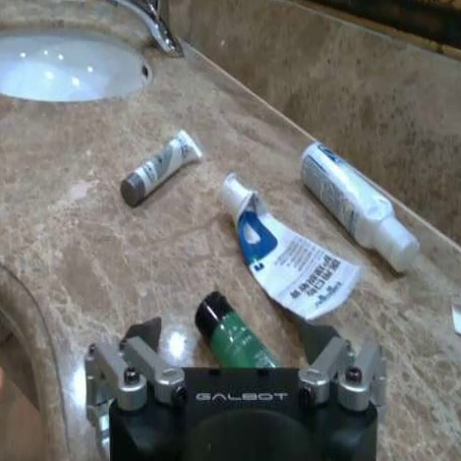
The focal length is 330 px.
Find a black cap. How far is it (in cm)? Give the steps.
Location: (212, 312)
Edge pixels: (199, 305), (220, 321)
Span in the image = sqrt((220 - 199)^2 + (321 - 305)^2) = 26 px
Physical span: about 1.7 cm
Distance from the camera = focal length * physical span / span in the image = 330 * 1.7 / 26 = 21.6 cm
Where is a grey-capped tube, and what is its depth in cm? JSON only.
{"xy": [158, 166], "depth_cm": 33.6}
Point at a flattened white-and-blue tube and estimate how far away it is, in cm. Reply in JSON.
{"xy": [287, 255], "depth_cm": 27.7}
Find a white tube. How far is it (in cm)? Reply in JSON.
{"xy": [355, 204], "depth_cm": 31.0}
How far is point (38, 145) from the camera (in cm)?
38.3
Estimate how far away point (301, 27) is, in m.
0.477
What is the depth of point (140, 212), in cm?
31.7
